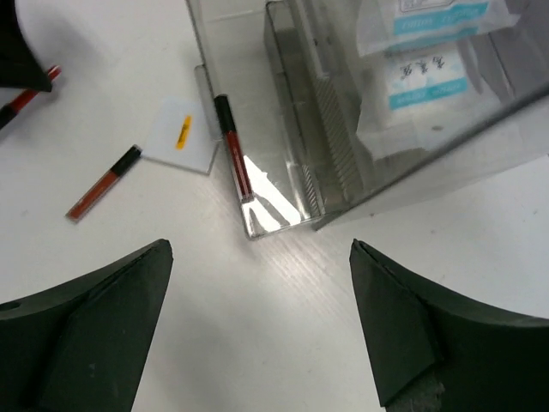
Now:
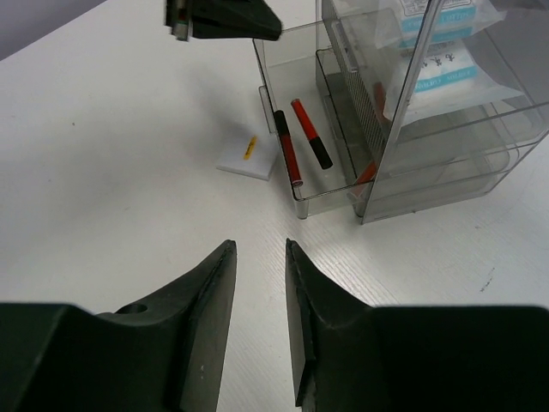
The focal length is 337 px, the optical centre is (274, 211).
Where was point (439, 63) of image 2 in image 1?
[425, 70]
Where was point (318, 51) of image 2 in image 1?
[269, 3]
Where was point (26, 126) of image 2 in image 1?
out of view
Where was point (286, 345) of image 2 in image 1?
[236, 369]
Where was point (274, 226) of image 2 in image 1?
[218, 233]
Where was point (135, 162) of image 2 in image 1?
[28, 146]
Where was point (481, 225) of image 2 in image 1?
[436, 229]
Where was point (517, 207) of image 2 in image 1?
[471, 209]
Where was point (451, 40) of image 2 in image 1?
[445, 41]
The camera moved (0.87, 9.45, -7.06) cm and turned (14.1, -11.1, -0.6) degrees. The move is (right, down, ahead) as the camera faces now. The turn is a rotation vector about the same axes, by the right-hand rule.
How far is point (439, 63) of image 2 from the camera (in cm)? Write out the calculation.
Same point in image 1: (425, 70)
Lens distortion: small
With the camera's turn undone = (425, 70) rotated by (-14.1, 11.1, 0.6) degrees = (498, 152)
Shift in y = 152 - 63 = 89 px
Pixels from centre = 152 - 211 = -59 px
Depth = (focal length * move down - pixels from centre * move ahead) / shift = (337 * 9.45 - (-59) * (-7.06)) / 89 = (3184.65 - 416.54) / 89 = 2768.11 / 89 = 31.1 cm
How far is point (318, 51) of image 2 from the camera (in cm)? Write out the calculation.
Same point in image 1: (269, 3)
Lens distortion: small
With the camera's turn undone = (269, 3) rotated by (-14.1, 11.1, 0.6) degrees = (334, 102)
Shift in y = 102 - 51 = 51 px
Pixels from centre = 102 - 211 = -109 px
Depth = (focal length * move down - pixels from centre * move ahead) / shift = (337 * 9.45 - (-109) * (-7.06)) / 51 = (3184.65 - 769.54) / 51 = 2415.11 / 51 = 47.4 cm
